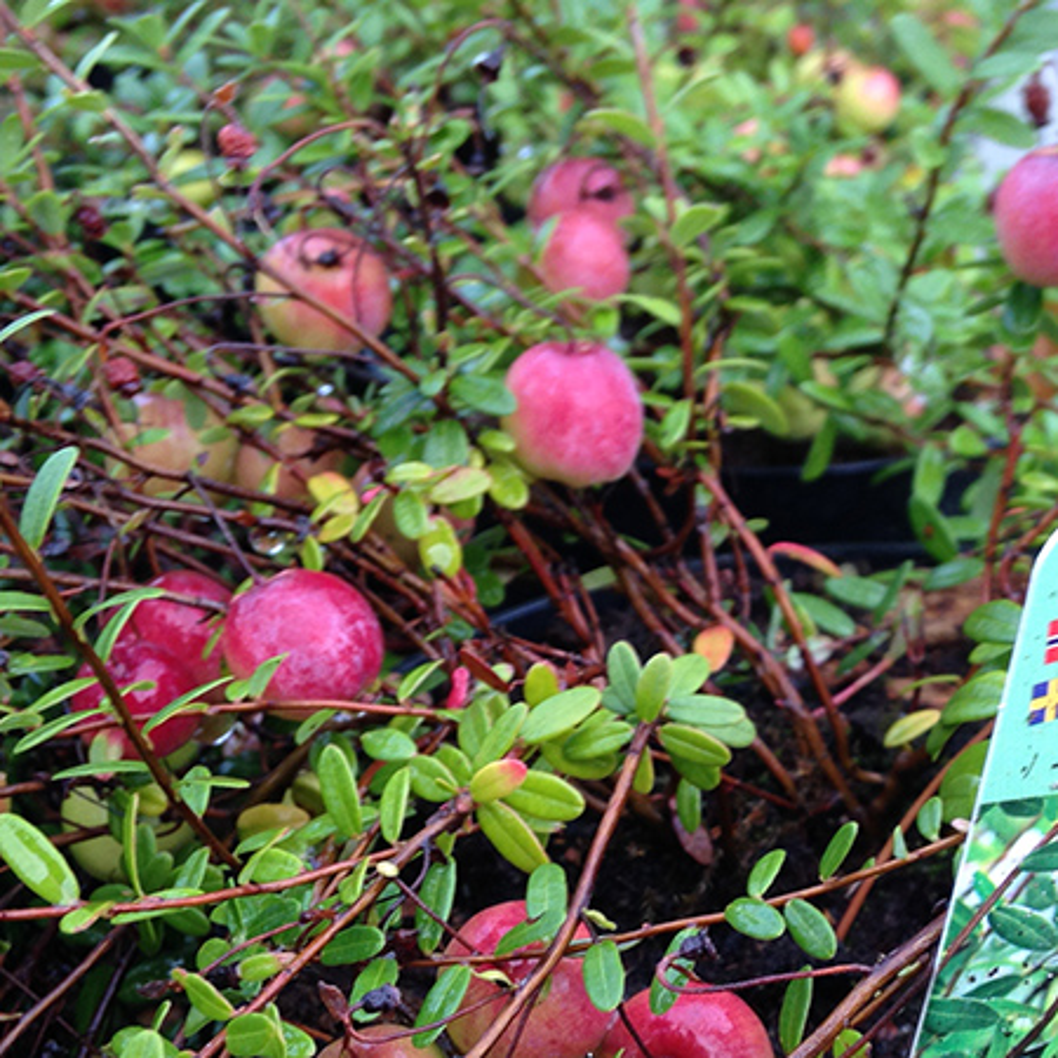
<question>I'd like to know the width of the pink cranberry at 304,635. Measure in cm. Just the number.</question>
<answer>1.7</answer>
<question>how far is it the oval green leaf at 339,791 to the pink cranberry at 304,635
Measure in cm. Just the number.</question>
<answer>2.4</answer>
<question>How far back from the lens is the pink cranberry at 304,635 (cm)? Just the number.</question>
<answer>19.0</answer>
